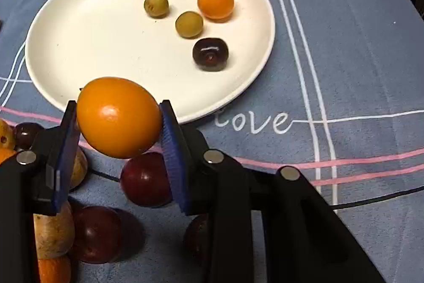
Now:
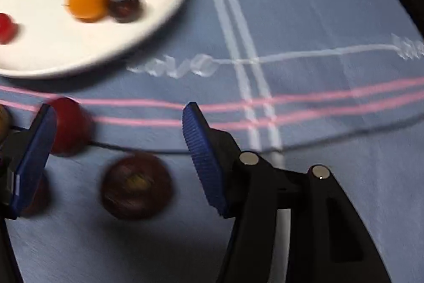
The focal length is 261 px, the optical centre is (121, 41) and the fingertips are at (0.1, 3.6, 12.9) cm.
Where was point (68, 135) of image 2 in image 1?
[155, 188]
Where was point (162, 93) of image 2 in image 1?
[245, 150]
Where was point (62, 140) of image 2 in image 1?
[148, 193]
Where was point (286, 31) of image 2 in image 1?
[352, 91]
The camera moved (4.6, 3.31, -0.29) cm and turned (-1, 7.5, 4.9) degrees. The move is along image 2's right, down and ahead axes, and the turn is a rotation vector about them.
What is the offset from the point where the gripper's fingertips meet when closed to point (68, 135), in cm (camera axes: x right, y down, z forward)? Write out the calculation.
In image 1: (155, 188)
Lens distortion: too large to triangulate
Depth: about 15.0 cm
Right of the camera: about -3.2 cm
Down from the camera: about 5.7 cm
From the fingertips = (right, down, depth) - fingertips = (-3.2, 5.7, 15.0) - (0.1, 3.6, 12.9) = (-3.3, 2.1, 2.1) cm
Between the fingers? no
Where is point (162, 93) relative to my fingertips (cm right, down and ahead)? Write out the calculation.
In image 1: (245, 150)
Lens distortion: too large to triangulate
Depth: about 18.2 cm
Right of the camera = (x - centre x) * depth / focal length = (162 - 121) * 18.2 / 261 = 2.9 cm
Down from the camera = (y - centre y) * depth / focal length = (93 - 41) * 18.2 / 261 = 3.6 cm
From the fingertips = (right, down, depth) - fingertips = (2.9, 3.6, 18.2) - (0.1, 3.6, 12.9) = (2.8, 0.0, 5.3) cm
Between the fingers? no
